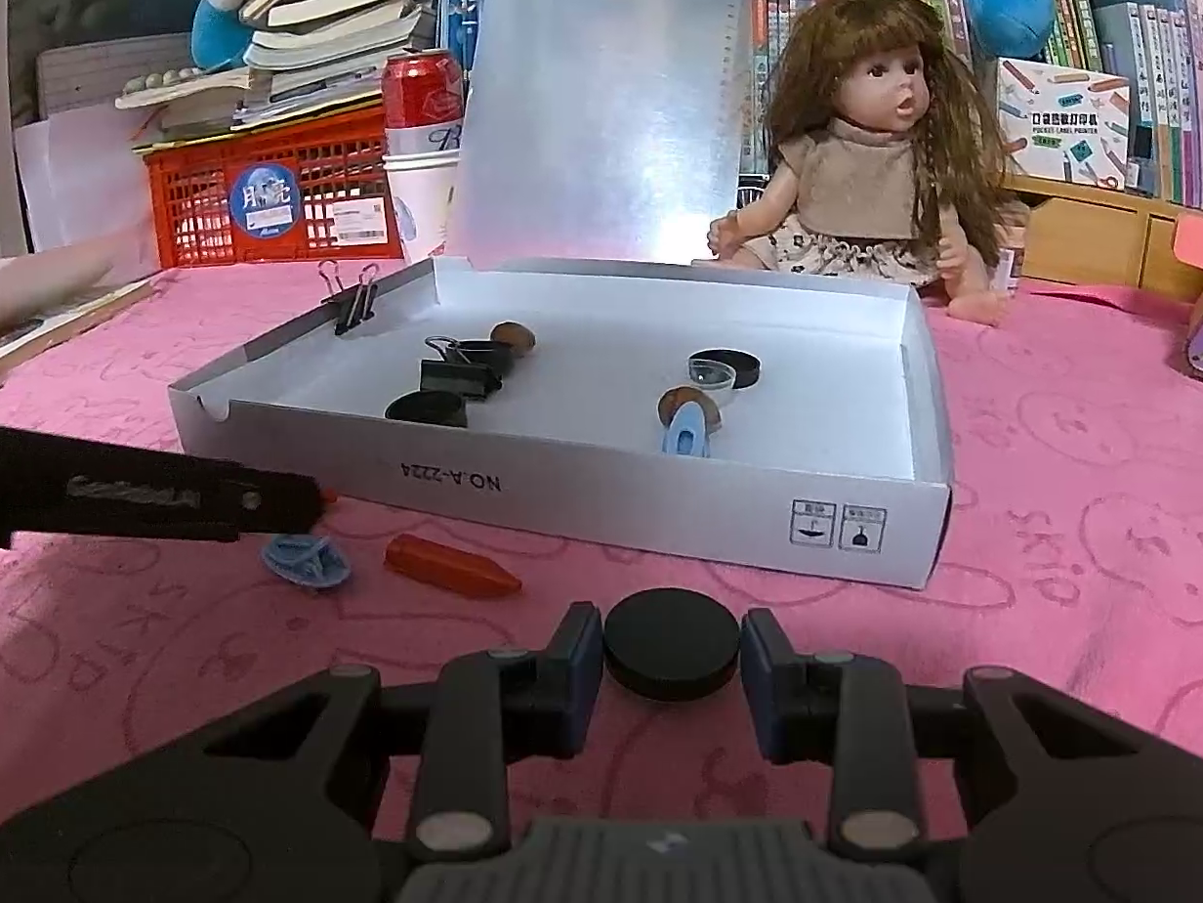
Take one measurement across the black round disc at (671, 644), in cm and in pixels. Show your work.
Actual span: about 2.6 cm
Endpoints: (671, 587), (671, 702)
Span in the image = 702 - 587 = 115 px
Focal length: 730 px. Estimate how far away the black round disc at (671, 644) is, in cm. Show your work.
Depth = focal length * actual span / span in the image = 730 * 2.6 / 115 = 16.5 cm
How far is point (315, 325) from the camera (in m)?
0.353
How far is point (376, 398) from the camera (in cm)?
32.3
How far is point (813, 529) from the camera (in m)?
0.204
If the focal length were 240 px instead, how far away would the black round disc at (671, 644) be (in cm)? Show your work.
Depth = focal length * actual span / span in the image = 240 * 2.6 / 115 = 5.4 cm
